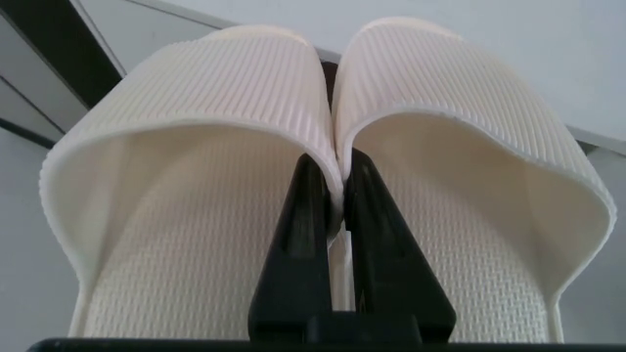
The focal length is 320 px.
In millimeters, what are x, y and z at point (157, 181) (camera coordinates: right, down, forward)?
(-80, 3, 171)

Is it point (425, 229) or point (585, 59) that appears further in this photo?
point (585, 59)

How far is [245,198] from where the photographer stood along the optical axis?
0.169 metres

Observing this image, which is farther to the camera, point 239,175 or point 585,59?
point 585,59

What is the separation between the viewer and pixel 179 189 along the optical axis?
0.170 metres

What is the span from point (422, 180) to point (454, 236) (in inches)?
1.28

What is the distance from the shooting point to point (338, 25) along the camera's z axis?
1.097ft

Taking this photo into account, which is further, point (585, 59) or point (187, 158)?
point (585, 59)

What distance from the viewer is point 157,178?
171mm

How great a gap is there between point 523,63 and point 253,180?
0.927ft

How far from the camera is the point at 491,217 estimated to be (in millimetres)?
164

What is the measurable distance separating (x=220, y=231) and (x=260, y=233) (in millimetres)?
20

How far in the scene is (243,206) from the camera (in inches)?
6.58

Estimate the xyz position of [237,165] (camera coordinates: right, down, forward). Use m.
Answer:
(-0.039, -0.005, 0.174)

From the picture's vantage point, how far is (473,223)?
0.165 metres

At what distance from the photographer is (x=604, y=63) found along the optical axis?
11.41 inches

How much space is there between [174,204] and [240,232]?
37mm

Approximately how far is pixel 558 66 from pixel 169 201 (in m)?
0.344

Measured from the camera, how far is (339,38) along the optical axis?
324 mm

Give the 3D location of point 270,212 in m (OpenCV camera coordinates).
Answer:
(-0.020, 0.019, 0.167)
